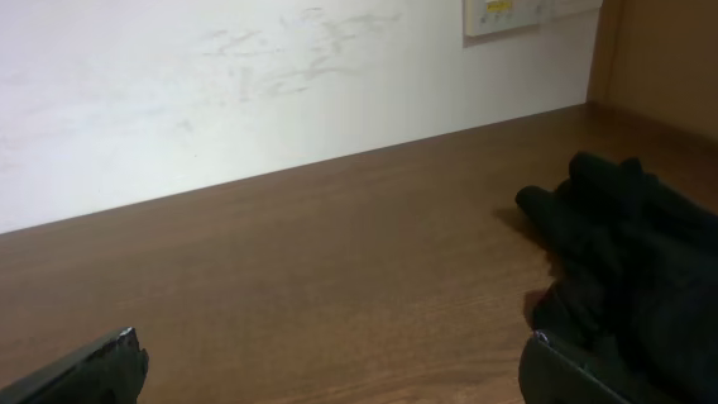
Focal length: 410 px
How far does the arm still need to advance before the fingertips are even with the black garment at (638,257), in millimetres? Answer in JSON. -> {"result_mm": 178}
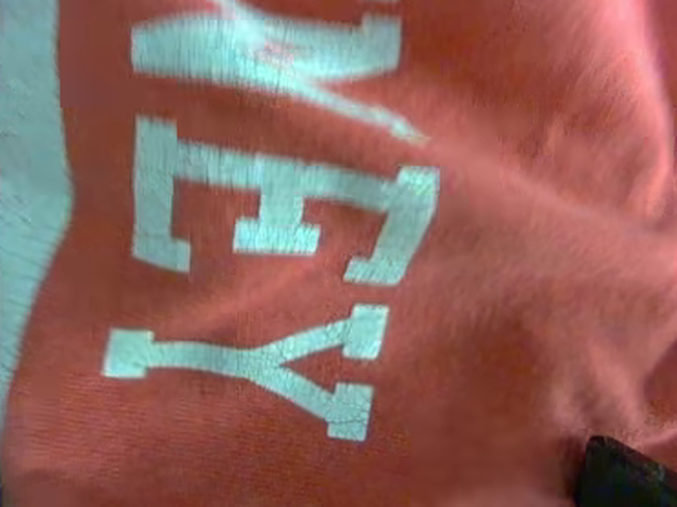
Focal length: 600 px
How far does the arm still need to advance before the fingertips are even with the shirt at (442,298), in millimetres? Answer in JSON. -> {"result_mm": 9}
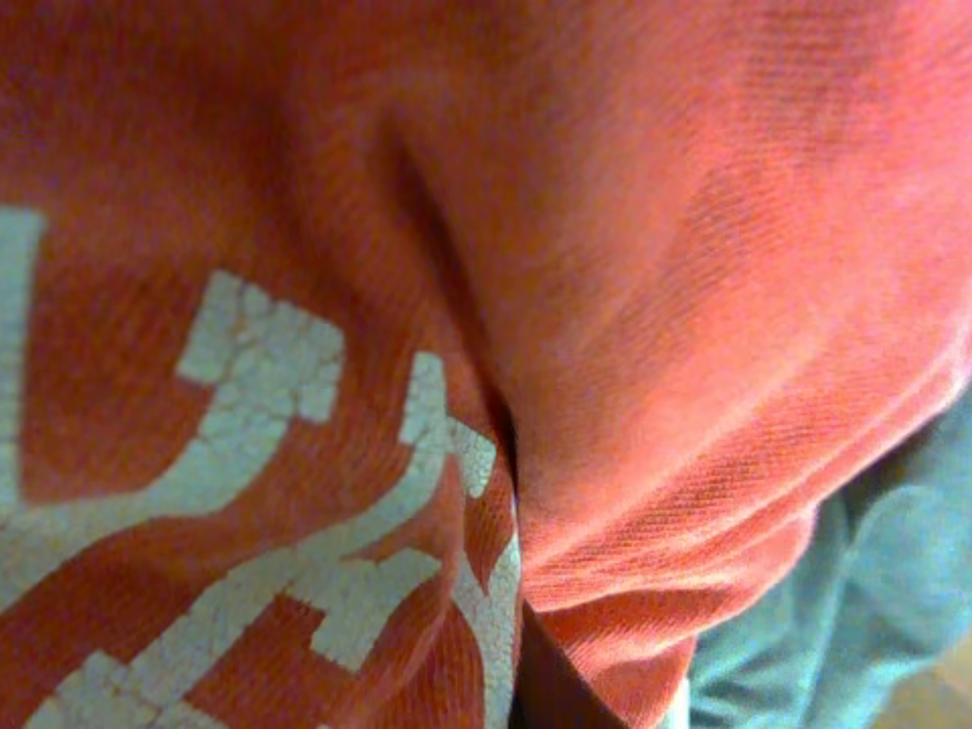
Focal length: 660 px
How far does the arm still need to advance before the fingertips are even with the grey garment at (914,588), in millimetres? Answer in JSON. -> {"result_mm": 67}
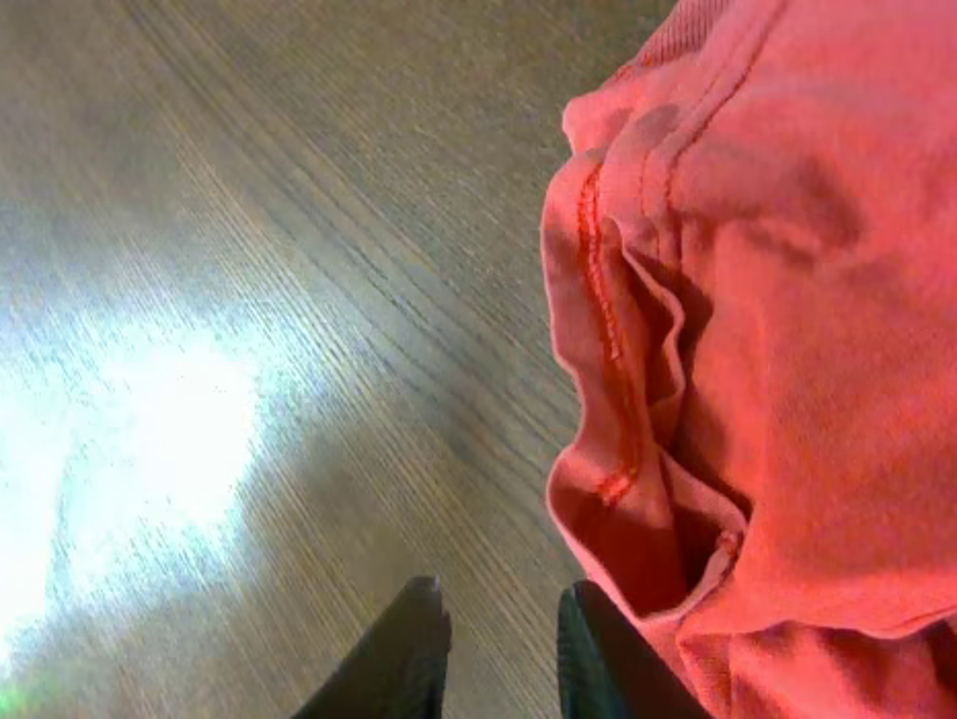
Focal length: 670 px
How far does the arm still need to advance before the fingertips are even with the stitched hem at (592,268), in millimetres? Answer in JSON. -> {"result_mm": 74}
